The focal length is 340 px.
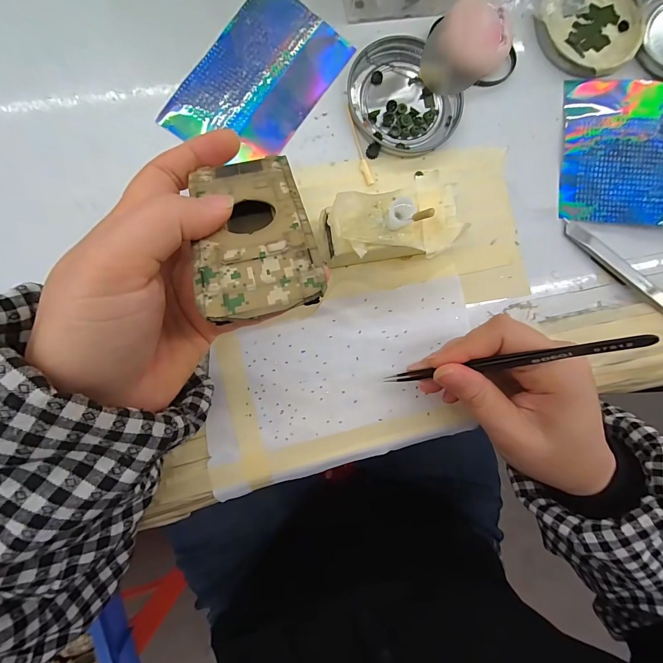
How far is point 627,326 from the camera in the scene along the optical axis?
24.0 centimetres

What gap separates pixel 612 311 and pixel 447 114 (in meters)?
0.187

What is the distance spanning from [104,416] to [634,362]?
0.327 meters

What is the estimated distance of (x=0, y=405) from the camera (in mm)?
102

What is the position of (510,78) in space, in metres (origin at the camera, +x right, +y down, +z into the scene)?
(0.132, -0.186, 0.247)

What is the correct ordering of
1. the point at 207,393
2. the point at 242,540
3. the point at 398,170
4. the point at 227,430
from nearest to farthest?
the point at 207,393
the point at 227,430
the point at 398,170
the point at 242,540

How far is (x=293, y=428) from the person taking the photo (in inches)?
8.65

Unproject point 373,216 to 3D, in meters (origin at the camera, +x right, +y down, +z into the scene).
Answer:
(0.025, -0.068, 0.198)

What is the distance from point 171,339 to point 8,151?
174 millimetres

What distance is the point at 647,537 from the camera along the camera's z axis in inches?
7.07

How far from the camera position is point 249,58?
8.80 inches

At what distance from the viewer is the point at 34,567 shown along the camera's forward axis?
130 millimetres

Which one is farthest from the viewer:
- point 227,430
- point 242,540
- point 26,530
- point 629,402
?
point 629,402

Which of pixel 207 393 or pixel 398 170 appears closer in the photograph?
pixel 207 393

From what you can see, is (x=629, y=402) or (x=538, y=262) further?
(x=629, y=402)

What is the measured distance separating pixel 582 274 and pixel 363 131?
190mm

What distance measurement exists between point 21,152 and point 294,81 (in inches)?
7.01

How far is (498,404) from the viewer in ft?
0.600

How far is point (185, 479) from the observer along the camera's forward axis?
20.8cm

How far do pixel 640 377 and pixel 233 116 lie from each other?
13.49 inches

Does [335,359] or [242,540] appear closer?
[335,359]

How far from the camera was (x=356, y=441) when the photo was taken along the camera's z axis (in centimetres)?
22.4

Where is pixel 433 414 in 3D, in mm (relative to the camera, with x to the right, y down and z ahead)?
(70, 57, 230)
